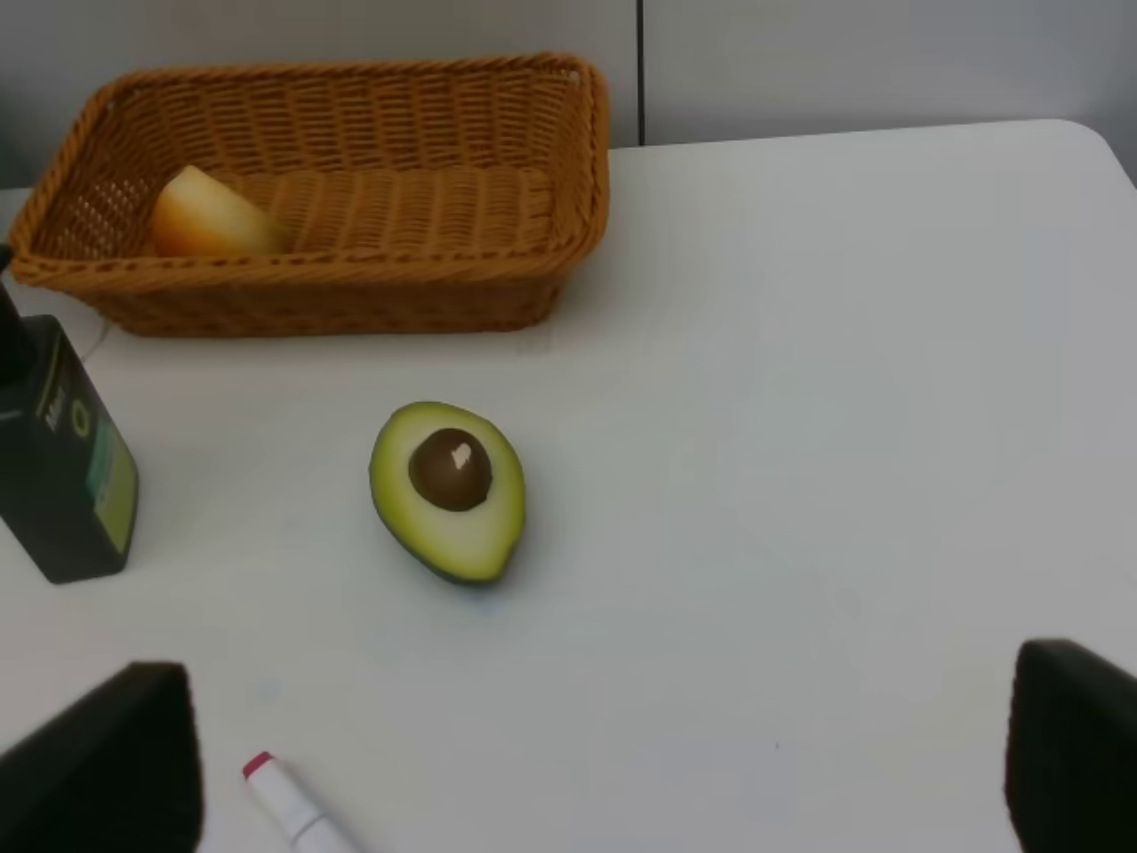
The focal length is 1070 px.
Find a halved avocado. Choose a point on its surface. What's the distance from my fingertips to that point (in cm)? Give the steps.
Where the fingertips would meet: pixel (606, 708), depth ≈ 12.0 cm
Halved avocado: pixel (448, 480), depth ≈ 44.1 cm
Ahead = object depth - fingertip depth = 44.1 - 12.0 = 32.1 cm
Right of the fingertips ≈ -5.3 cm
Down from the fingertips ≈ -1.1 cm
Total distance = √(ahead² + right² + down²) = √(32.1² + (-5.3)² + (-1.1)²) = 32.6 cm
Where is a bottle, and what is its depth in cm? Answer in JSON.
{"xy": [68, 471], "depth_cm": 42.5}
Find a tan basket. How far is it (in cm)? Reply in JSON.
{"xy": [439, 187], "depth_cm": 66.2}
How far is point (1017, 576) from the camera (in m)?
0.44
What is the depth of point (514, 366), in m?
0.55
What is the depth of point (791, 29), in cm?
65.1
